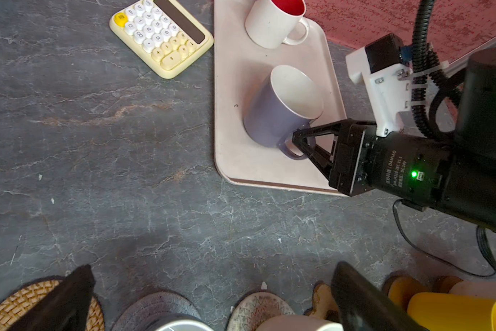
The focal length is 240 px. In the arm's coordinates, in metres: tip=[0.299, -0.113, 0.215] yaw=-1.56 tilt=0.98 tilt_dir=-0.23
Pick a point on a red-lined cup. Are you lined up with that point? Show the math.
Red-lined cup: at (271, 11)
Where the gripper would land if lowered vertically: (146, 276)
Error right in the image ~ 0.157 m
Error up in the image ~ 0.371 m
Image right, in the arm's axes = (cos(yaw), sin(yaw)) = (cos(-1.56), sin(-1.56)) = (0.011, -1.000)
Image up, in the arm's axes = (-sin(yaw), cos(yaw)) = (1.000, 0.011)
Move = error right * image right + error up * image up = 0.157 * (0.011, -1.000) + 0.371 * (1.000, 0.011) = (0.373, -0.153) m
Goal = tip + move = (0.299, -0.113) + (0.373, -0.153) = (0.672, -0.266) m
Distance to move = sqrt(0.373**2 + (-0.153)**2) = 0.403 m
Lined up (within 0.02 m)? 0.403 >= 0.02, so no
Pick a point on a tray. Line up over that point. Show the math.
Tray: at (252, 164)
Where the gripper would land if lowered vertically: (146, 276)
Error right in the image ~ 0.141 m
Error up in the image ~ 0.138 m
Image right, in the arm's axes = (cos(yaw), sin(yaw)) = (cos(-1.56), sin(-1.56)) = (0.011, -1.000)
Image up, in the arm's axes = (-sin(yaw), cos(yaw)) = (1.000, 0.011)
Move = error right * image right + error up * image up = 0.141 * (0.011, -1.000) + 0.138 * (1.000, 0.011) = (0.140, -0.139) m
Goal = tip + move = (0.299, -0.113) + (0.140, -0.139) = (0.439, -0.252) m
Distance to move = sqrt(0.140**2 + (-0.139)**2) = 0.197 m
Lined up to begin with (within 0.02 m)? 0.197 >= 0.02, so no
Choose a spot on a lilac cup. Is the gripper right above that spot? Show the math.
Lilac cup: at (274, 110)
Where the gripper would land if lowered vertically: (146, 276)
Error right in the image ~ 0.135 m
Error up in the image ~ 0.180 m
Image right, in the arm's axes = (cos(yaw), sin(yaw)) = (cos(-1.56), sin(-1.56)) = (0.011, -1.000)
Image up, in the arm's axes = (-sin(yaw), cos(yaw)) = (1.000, 0.011)
Move = error right * image right + error up * image up = 0.135 * (0.011, -1.000) + 0.180 * (1.000, 0.011) = (0.181, -0.133) m
Goal = tip + move = (0.299, -0.113) + (0.181, -0.133) = (0.480, -0.246) m
Distance to move = sqrt(0.181**2 + (-0.133)**2) = 0.225 m
Lined up (within 0.02 m)? 0.225 >= 0.02, so no
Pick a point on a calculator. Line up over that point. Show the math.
Calculator: at (159, 29)
Where the gripper would land if lowered vertically: (146, 276)
Error right in the image ~ -0.021 m (as if seen from straight overhead; perspective puts the point's pixel right of the landing spot)
Error up in the image ~ 0.322 m
Image right, in the arm's axes = (cos(yaw), sin(yaw)) = (cos(-1.56), sin(-1.56)) = (0.011, -1.000)
Image up, in the arm's axes = (-sin(yaw), cos(yaw)) = (1.000, 0.011)
Move = error right * image right + error up * image up = -0.021 * (0.011, -1.000) + 0.322 * (1.000, 0.011) = (0.322, 0.025) m
Goal = tip + move = (0.299, -0.113) + (0.322, 0.025) = (0.621, -0.088) m
Distance to move = sqrt(0.322**2 + 0.025**2) = 0.323 m
Lined up to begin with (within 0.02 m)? 0.323 >= 0.02, so no
